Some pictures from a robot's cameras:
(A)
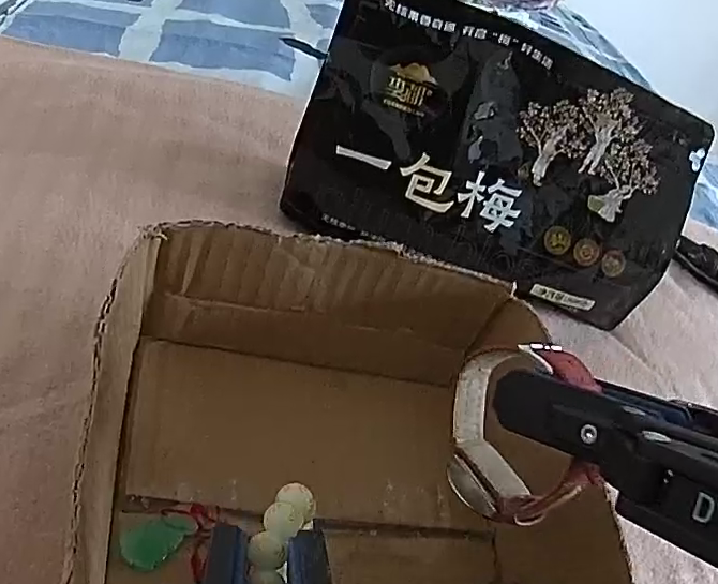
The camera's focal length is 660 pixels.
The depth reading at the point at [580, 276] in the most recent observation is 38.8 cm.
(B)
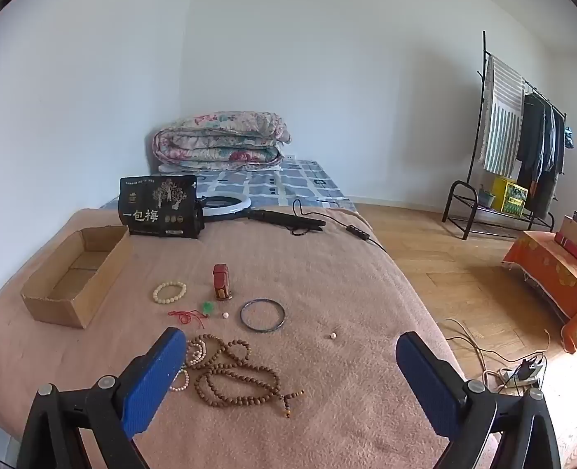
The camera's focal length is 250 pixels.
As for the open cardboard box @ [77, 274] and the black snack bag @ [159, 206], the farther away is the black snack bag.
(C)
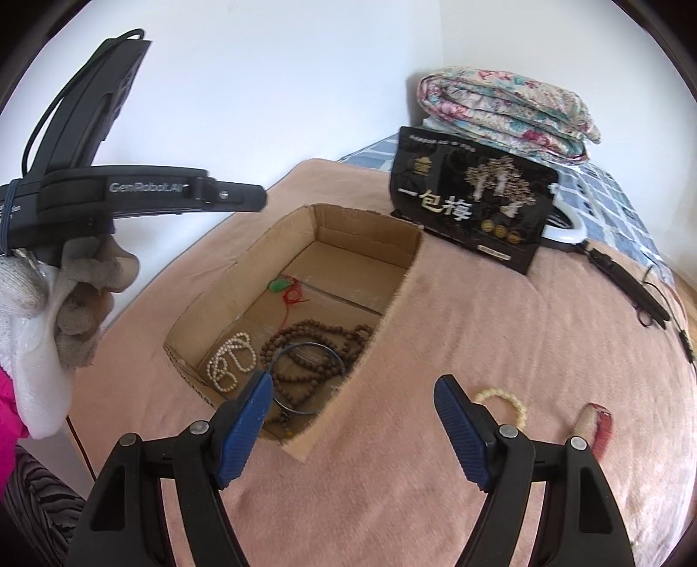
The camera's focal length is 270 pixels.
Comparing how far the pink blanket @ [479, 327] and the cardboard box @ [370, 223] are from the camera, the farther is the cardboard box.
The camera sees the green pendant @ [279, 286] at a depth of 32.2 cm.
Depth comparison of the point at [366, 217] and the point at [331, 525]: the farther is the point at [366, 217].
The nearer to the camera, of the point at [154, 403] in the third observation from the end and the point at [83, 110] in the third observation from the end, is the point at [154, 403] in the third observation from the end.
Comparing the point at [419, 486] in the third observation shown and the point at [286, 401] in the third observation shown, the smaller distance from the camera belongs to the point at [419, 486] in the third observation shown.
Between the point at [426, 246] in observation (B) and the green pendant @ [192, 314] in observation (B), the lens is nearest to the green pendant @ [192, 314] in observation (B).
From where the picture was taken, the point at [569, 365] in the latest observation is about 21.8 cm away.
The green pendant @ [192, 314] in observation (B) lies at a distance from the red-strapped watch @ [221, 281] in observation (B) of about 7.1 cm.
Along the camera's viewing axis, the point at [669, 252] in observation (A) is 38.1 cm out.
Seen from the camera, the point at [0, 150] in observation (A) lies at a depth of 34.2 cm.
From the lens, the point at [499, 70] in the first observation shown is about 34.1 cm away.
